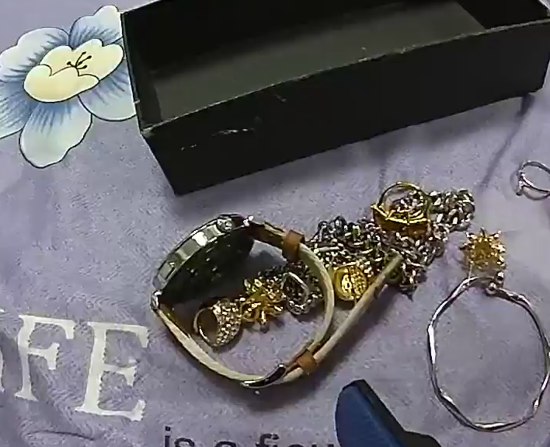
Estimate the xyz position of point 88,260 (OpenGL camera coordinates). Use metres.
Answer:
(-0.077, -0.015, -0.186)

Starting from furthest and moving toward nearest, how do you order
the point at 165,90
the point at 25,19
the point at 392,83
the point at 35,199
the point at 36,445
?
the point at 25,19
the point at 165,90
the point at 35,199
the point at 392,83
the point at 36,445

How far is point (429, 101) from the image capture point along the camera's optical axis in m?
0.199

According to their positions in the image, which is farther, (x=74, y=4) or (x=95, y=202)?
(x=74, y=4)

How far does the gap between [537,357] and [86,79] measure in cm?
26.5

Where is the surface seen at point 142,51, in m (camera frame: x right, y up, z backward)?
(-0.066, 0.092, -0.234)

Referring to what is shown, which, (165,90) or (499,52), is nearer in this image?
(499,52)

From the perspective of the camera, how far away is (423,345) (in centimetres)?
16.1

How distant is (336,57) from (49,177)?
0.525ft

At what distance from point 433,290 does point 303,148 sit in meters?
0.079

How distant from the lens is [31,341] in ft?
0.529

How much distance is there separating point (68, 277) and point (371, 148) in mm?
141

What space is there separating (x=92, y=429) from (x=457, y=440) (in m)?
0.127

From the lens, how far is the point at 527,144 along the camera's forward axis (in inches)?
7.71

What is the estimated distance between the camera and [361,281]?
17.1 centimetres

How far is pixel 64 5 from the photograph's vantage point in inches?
11.91

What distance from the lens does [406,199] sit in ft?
0.615

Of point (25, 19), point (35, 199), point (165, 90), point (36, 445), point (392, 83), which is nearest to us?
point (36, 445)

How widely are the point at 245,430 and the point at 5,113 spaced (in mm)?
226

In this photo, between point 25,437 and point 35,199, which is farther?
point 35,199

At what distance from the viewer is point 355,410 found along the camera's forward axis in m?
0.108

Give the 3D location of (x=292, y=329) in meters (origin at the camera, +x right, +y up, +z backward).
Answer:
(0.007, -0.038, -0.171)

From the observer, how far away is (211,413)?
0.155 metres
